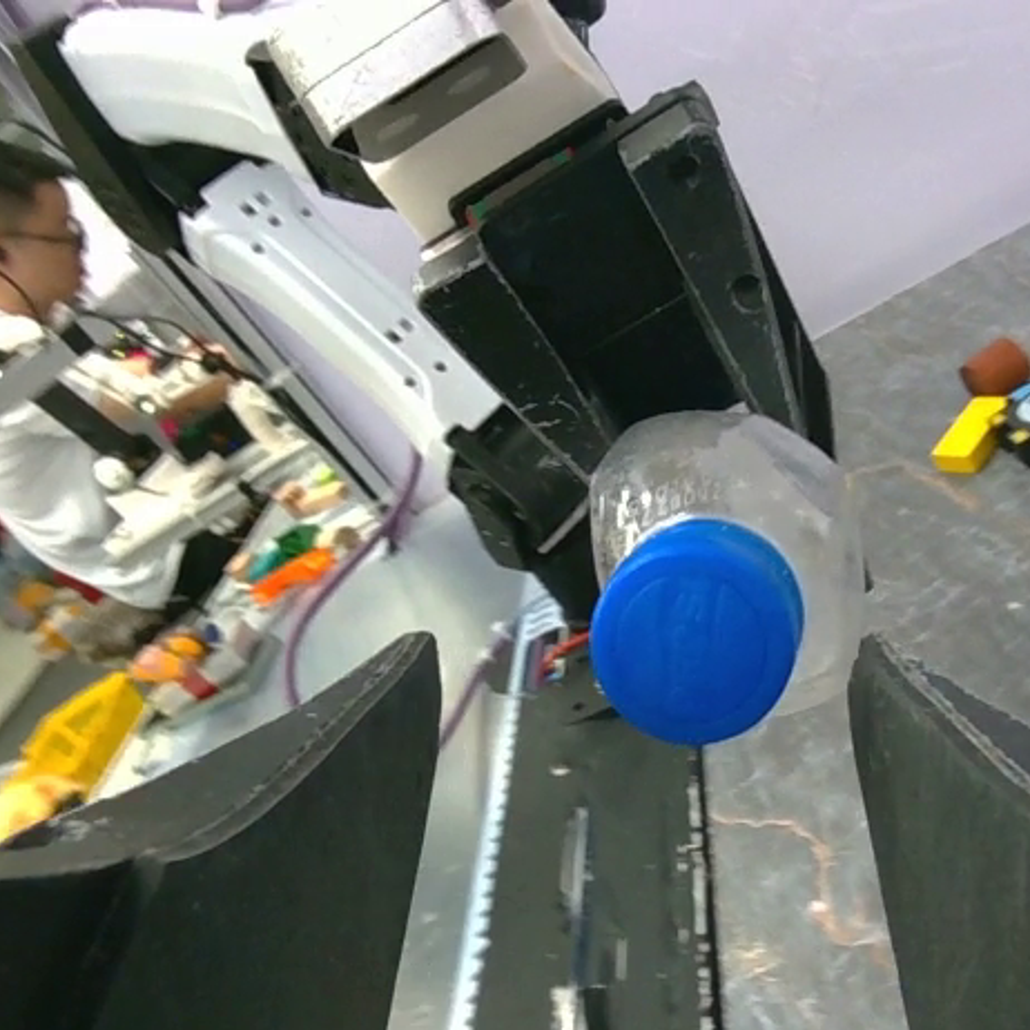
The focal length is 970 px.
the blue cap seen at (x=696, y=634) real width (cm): 2.9
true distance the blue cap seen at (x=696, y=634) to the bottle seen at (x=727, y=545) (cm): 1.3
